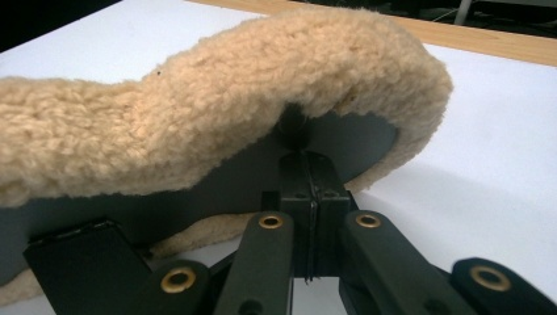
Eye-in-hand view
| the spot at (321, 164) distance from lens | 9.6 cm |
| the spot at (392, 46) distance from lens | 7.5 cm |
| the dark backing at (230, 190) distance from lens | 12.4 cm |
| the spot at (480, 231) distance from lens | 15.7 cm |
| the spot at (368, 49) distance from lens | 7.2 cm |
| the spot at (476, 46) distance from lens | 28.4 cm |
